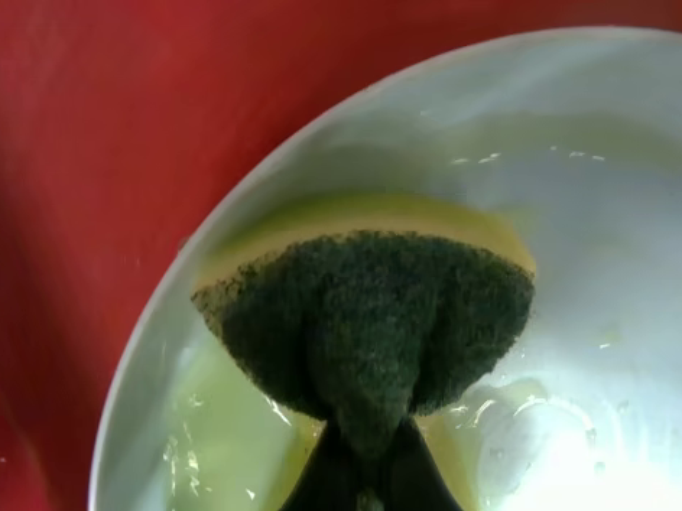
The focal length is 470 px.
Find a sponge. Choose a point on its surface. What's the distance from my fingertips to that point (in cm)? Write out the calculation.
Where the fingertips would meet: pixel (371, 426), depth ≈ 9.5 cm
Sponge: pixel (363, 300), depth ≈ 7.7 cm
Ahead = object depth − fingertip depth = 7.7 − 9.5 = -1.8 cm
Right of the fingertips ≈ -0.1 cm
Down from the fingertips ≈ -2.7 cm
Distance = √(ahead² + right² + down²) = √((-1.8)² + (-0.1)² + (-2.7)²) = 3.2 cm
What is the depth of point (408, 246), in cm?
7.7
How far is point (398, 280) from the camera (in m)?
0.077
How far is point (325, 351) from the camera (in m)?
0.078
